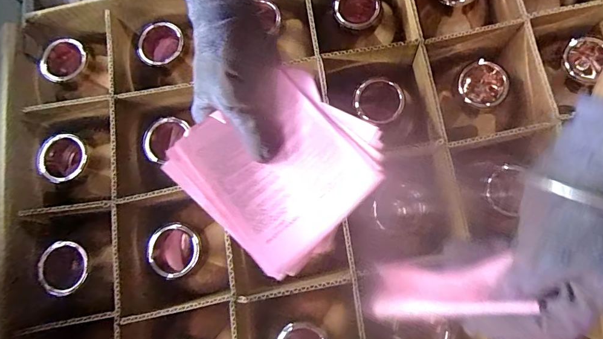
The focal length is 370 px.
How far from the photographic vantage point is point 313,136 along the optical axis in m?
0.284

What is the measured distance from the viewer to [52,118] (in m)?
0.464

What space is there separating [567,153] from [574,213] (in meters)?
0.036

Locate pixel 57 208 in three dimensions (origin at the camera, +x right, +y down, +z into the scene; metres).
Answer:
(-0.247, 0.039, 0.404)

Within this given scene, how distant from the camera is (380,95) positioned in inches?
15.04

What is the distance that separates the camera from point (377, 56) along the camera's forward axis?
418 mm

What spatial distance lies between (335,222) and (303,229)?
24 mm

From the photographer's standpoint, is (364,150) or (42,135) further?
(42,135)

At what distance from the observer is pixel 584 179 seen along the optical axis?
0.194 metres

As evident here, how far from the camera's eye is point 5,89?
16.93 inches

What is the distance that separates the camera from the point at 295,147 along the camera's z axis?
0.287 m

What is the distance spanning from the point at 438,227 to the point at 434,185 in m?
0.047

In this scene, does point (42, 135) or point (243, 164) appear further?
point (42, 135)

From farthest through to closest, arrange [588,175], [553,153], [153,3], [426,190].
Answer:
[153,3], [426,190], [553,153], [588,175]

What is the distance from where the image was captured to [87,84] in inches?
17.71

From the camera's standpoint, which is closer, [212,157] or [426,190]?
[212,157]

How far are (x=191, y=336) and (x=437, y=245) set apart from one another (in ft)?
0.893

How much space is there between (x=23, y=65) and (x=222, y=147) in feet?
1.046

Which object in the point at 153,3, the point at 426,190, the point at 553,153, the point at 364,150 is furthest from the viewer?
the point at 153,3

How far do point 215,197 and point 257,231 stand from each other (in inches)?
1.57

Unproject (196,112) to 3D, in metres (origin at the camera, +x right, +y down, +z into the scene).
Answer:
(-0.085, -0.047, 0.308)

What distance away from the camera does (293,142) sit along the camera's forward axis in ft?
0.946

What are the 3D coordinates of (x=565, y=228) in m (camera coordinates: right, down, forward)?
(0.147, 0.033, 0.197)
